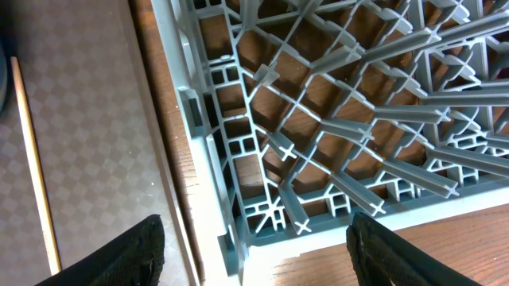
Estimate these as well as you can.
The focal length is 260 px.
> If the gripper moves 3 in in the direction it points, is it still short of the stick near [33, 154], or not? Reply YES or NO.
YES.
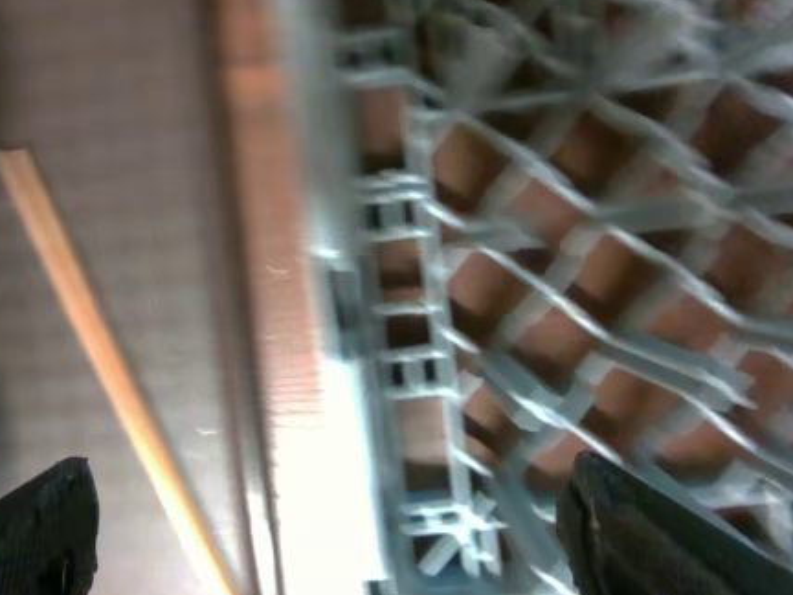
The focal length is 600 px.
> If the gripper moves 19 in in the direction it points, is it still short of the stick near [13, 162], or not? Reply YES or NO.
NO.
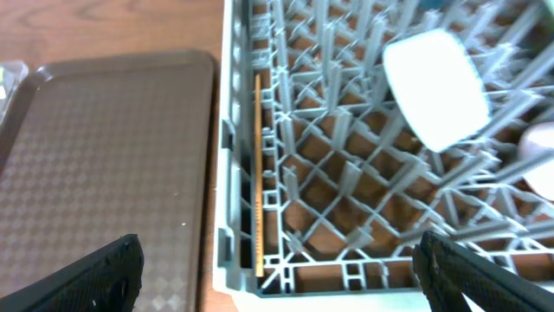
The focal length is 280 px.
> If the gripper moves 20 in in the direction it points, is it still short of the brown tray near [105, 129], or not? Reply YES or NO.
NO.
